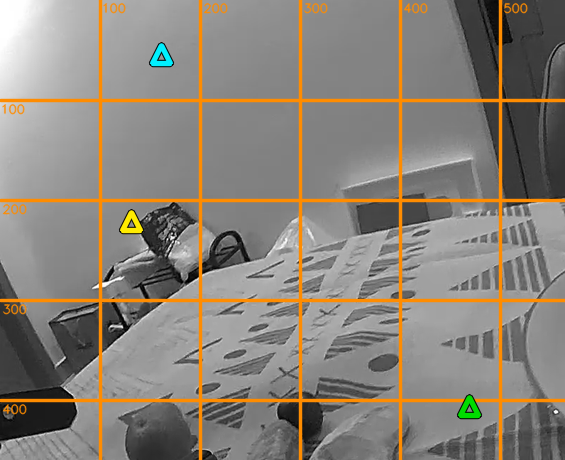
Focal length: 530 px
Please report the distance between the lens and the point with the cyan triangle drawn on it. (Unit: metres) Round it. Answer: 1.96 m
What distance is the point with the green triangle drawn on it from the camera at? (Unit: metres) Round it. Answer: 0.24 m
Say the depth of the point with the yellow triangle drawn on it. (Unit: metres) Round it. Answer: 2.29 m
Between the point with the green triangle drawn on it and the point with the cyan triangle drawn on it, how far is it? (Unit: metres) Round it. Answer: 1.97 m
